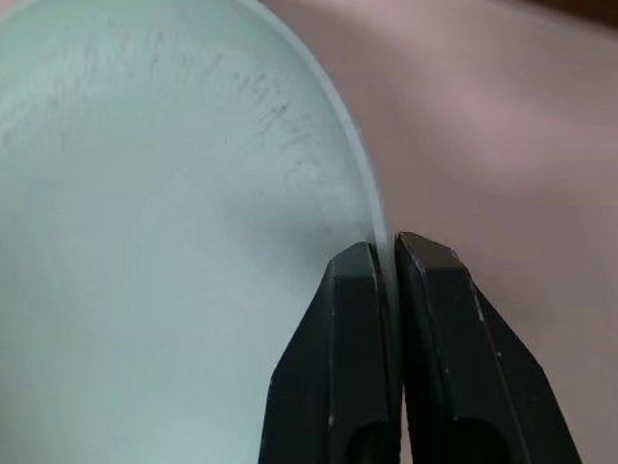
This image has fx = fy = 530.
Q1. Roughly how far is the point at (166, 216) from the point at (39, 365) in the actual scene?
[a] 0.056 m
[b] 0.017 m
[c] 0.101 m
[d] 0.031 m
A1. [a] 0.056 m

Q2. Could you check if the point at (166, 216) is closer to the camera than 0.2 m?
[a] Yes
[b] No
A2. [a] Yes

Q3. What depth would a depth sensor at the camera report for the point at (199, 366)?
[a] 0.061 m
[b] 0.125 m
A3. [b] 0.125 m

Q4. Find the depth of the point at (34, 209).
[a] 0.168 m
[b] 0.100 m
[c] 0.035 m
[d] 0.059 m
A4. [a] 0.168 m

